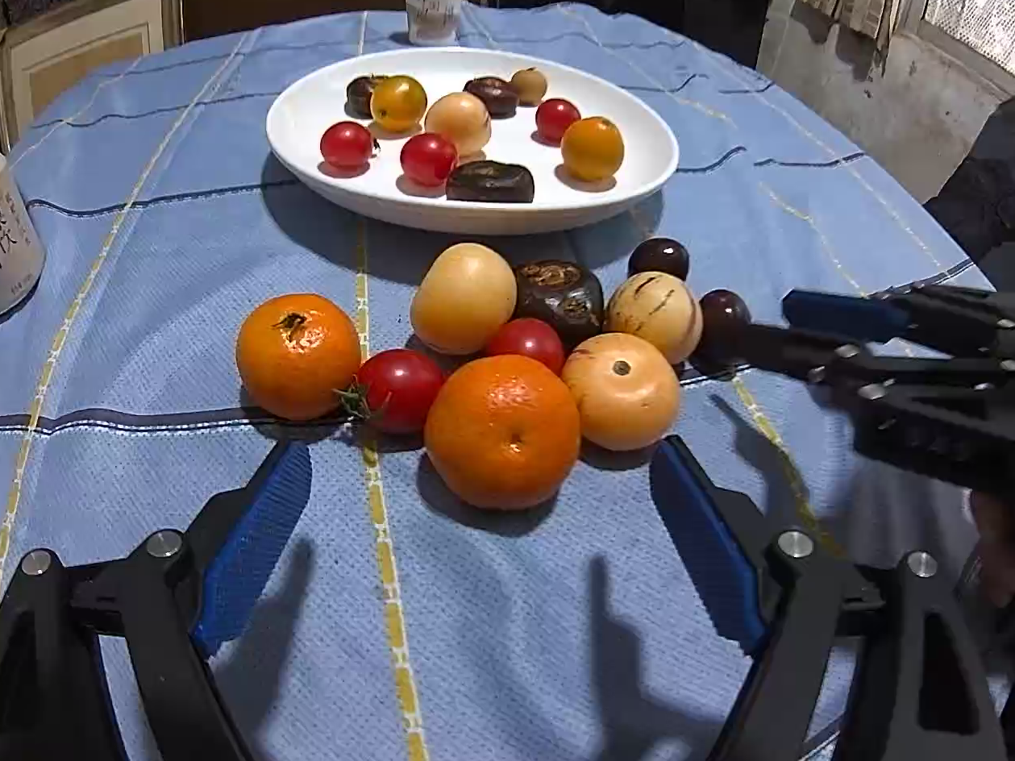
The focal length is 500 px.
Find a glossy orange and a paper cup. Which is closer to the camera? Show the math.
Glossy orange: at (503, 430), depth: about 13.1 cm
Paper cup: at (434, 6), depth: about 46.0 cm
Compare the depths: 13.1 < 46.0
Closer to the camera: glossy orange
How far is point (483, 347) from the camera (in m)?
0.180
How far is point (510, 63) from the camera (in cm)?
37.6
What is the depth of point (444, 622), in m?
0.126
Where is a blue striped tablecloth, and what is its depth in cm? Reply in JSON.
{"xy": [124, 347], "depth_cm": 18.1}
